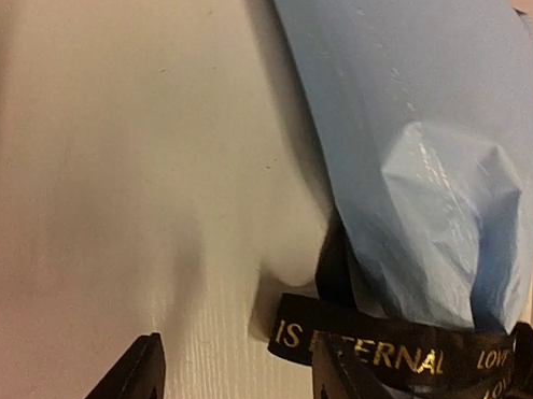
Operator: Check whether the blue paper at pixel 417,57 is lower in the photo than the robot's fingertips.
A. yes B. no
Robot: B
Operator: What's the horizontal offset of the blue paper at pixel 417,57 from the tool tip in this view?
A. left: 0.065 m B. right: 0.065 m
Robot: B
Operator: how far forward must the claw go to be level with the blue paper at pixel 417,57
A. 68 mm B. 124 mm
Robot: A
